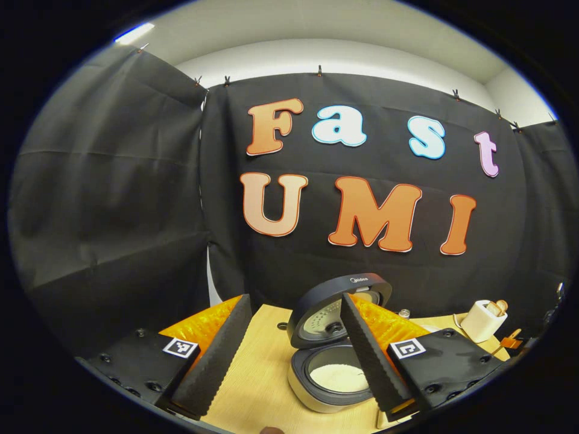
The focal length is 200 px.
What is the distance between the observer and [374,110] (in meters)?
0.684

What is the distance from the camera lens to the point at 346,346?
14.28 inches

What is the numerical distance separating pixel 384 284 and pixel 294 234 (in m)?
0.544

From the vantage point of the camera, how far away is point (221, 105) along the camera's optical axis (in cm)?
87.2

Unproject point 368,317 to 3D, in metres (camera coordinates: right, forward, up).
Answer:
(0.051, 0.101, -0.074)

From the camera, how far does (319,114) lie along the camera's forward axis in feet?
2.459

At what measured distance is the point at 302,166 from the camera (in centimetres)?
78.8

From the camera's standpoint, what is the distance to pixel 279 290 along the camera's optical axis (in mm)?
922

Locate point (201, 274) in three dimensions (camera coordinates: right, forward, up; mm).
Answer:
(-472, 908, -346)

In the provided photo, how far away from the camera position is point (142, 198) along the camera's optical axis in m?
0.570

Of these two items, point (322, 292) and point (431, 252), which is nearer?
point (322, 292)

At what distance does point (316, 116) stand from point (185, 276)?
1.037 metres

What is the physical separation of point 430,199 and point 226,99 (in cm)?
119.0

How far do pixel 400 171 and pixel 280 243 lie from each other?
64.1cm

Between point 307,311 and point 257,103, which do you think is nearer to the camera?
point 307,311

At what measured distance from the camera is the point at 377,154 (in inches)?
27.62

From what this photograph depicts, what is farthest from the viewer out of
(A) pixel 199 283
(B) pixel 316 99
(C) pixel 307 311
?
(A) pixel 199 283
